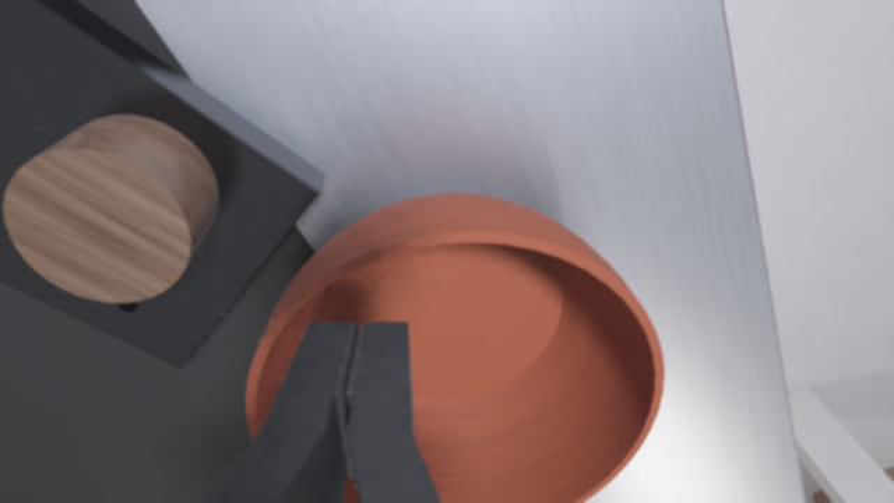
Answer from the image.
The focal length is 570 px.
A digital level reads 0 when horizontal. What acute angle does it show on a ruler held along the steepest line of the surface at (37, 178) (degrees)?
~0 degrees.

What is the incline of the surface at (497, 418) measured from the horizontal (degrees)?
~66 degrees.

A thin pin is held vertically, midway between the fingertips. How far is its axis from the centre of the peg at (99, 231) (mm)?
~68 mm.

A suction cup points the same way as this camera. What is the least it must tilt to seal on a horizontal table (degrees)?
~30 degrees.

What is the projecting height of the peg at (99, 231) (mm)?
~28 mm.

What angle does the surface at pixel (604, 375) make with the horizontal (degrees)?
~76 degrees.

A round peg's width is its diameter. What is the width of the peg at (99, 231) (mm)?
~44 mm.

